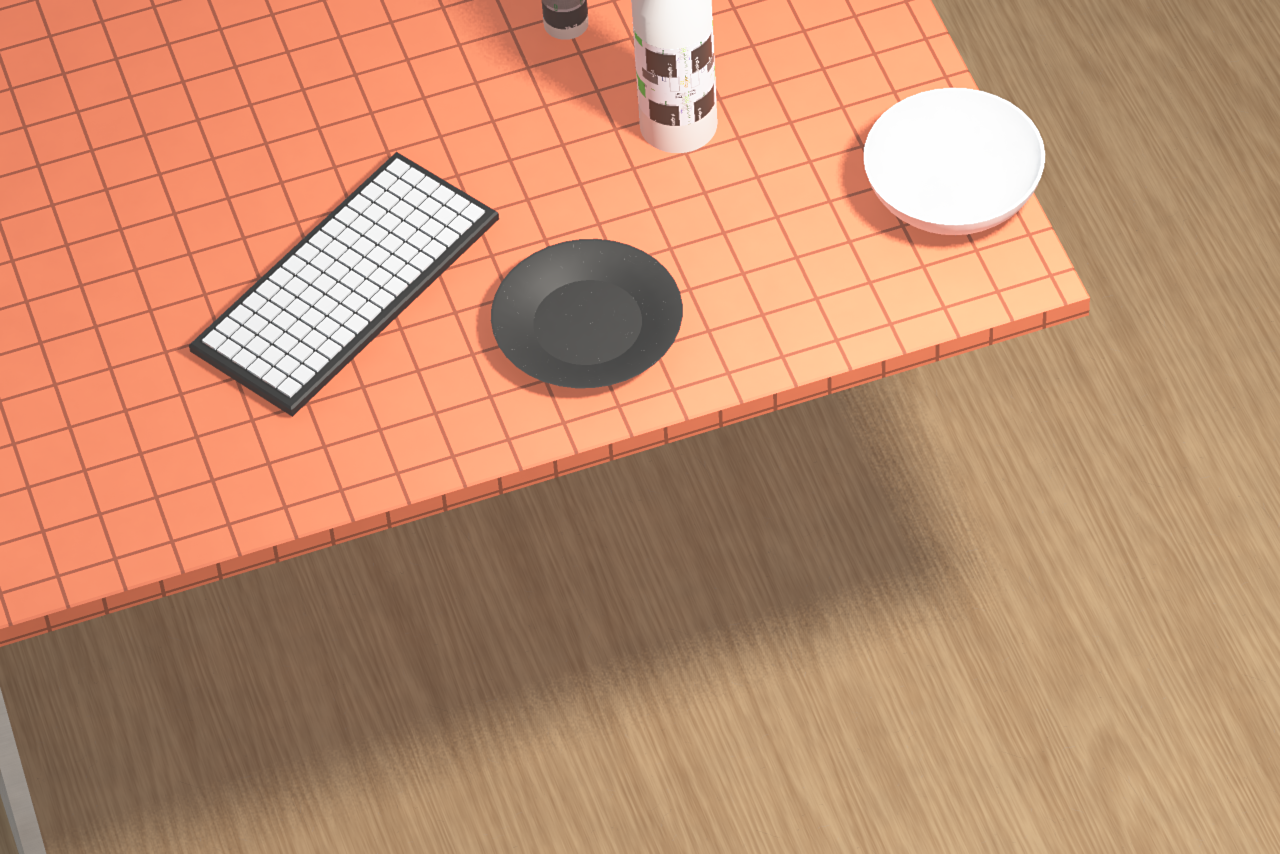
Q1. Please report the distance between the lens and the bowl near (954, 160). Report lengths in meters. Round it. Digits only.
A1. 4.4

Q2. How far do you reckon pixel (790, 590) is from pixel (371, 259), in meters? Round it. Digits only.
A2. 0.8

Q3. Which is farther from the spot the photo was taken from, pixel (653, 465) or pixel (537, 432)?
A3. pixel (653, 465)

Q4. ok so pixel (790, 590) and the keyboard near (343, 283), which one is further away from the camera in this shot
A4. pixel (790, 590)

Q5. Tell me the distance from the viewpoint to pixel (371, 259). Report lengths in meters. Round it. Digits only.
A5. 4.4

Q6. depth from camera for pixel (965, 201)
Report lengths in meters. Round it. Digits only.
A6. 4.4

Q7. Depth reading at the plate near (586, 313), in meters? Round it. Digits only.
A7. 4.3

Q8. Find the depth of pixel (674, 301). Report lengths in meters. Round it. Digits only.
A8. 4.3

